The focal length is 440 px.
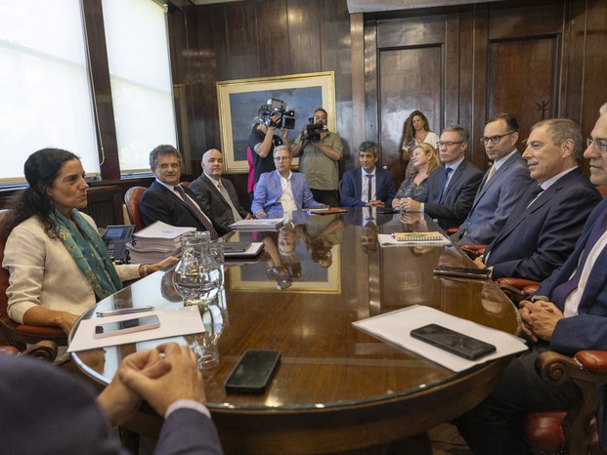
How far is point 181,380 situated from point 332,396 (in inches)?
9.7

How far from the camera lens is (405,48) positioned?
5.29 metres

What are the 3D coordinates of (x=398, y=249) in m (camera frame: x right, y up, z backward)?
(0.39, -0.09, -1.82)

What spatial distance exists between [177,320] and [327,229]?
144 centimetres

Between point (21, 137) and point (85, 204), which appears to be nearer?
point (85, 204)

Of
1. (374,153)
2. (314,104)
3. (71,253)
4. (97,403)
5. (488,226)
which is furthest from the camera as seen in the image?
(314,104)

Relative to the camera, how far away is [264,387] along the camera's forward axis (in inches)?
29.2

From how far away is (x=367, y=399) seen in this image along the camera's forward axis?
0.71 meters

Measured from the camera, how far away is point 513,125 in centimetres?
285

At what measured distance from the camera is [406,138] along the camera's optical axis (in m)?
5.34

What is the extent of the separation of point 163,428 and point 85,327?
1.76 feet

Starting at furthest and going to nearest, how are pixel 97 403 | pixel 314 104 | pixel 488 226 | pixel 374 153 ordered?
pixel 314 104 > pixel 374 153 > pixel 488 226 > pixel 97 403

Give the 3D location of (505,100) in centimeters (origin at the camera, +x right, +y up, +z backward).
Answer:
(238, 150, -522)

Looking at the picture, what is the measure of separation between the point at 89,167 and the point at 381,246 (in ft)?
9.61

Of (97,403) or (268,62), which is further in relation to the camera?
(268,62)

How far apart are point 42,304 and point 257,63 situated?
15.6 ft

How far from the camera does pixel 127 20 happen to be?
4323mm

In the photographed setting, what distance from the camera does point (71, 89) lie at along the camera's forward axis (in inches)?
141

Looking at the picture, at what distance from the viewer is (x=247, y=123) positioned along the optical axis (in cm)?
578

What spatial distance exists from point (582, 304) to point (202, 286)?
112 centimetres

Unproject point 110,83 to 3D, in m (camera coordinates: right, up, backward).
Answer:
(-1.76, 1.32, -4.04)

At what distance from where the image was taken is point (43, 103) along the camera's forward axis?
129 inches
